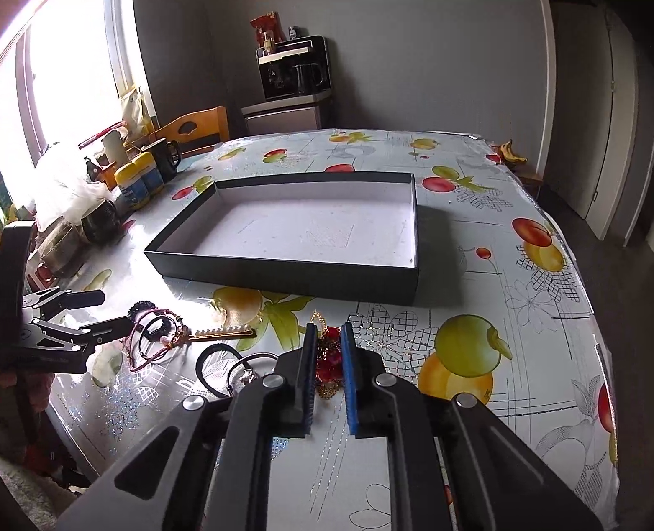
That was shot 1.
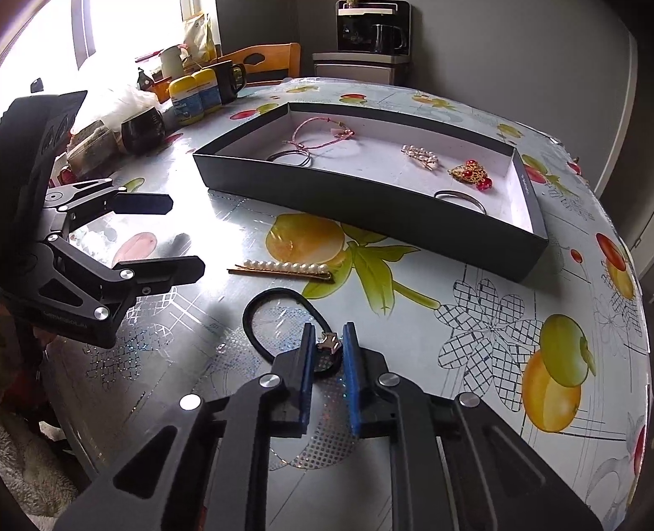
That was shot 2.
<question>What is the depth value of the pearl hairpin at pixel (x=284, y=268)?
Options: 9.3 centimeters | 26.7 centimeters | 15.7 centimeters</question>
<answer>15.7 centimeters</answer>
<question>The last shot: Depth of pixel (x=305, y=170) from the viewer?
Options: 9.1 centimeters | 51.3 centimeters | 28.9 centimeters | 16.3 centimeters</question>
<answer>16.3 centimeters</answer>
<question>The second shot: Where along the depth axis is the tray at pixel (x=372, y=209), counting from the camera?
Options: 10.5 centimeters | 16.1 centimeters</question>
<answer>16.1 centimeters</answer>
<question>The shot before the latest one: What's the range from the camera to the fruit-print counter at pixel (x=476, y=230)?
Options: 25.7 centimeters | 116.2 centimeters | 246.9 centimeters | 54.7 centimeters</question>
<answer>25.7 centimeters</answer>
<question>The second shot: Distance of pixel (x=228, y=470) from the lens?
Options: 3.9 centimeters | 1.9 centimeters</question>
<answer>3.9 centimeters</answer>
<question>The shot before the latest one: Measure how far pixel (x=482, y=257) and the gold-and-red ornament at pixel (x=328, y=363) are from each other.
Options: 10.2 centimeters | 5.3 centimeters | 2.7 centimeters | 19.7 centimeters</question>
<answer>19.7 centimeters</answer>
